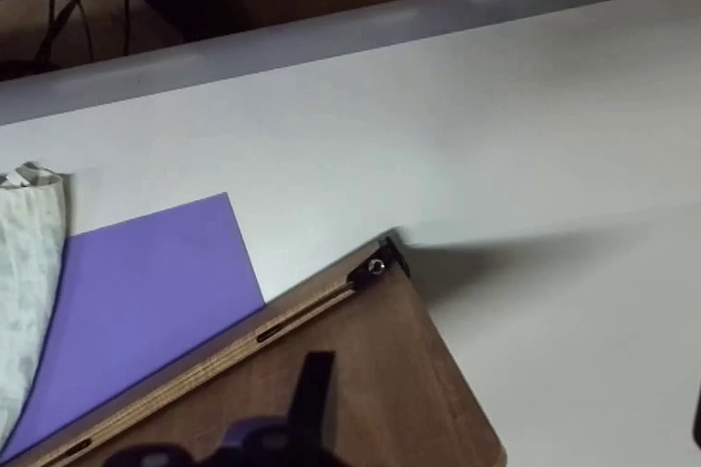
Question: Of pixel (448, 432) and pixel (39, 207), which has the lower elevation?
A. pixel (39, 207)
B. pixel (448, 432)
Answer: A

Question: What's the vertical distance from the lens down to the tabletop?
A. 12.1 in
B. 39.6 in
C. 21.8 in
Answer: C

